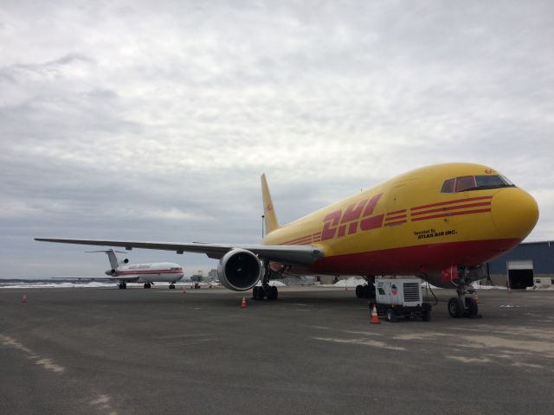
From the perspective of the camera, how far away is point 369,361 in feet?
21.0

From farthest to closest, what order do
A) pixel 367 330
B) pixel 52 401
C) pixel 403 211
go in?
pixel 403 211 → pixel 367 330 → pixel 52 401

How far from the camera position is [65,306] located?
63.1ft

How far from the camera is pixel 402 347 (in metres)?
7.59

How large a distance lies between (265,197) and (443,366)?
2799 centimetres

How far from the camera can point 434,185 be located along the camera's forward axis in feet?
41.6

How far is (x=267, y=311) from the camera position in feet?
49.6

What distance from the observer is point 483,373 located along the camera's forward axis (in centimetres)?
554

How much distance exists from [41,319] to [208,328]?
6.39 metres

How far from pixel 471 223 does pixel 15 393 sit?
10.4 m

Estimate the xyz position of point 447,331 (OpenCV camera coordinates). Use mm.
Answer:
(3702, 2690, 9469)

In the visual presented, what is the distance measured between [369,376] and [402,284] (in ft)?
21.0

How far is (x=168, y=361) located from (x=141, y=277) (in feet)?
178

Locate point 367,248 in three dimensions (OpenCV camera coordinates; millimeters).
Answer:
(3158, 1435, 15266)

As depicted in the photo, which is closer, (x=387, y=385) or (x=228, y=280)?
(x=387, y=385)

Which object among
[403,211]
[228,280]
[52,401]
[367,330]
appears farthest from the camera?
[228,280]

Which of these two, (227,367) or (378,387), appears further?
(227,367)

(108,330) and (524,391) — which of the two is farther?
(108,330)

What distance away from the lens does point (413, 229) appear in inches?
509

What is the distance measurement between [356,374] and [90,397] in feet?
10.4

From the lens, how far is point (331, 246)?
1805cm

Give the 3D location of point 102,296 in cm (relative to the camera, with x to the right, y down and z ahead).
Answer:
(-1160, 596, 2909)

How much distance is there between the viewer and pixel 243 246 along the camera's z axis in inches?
758
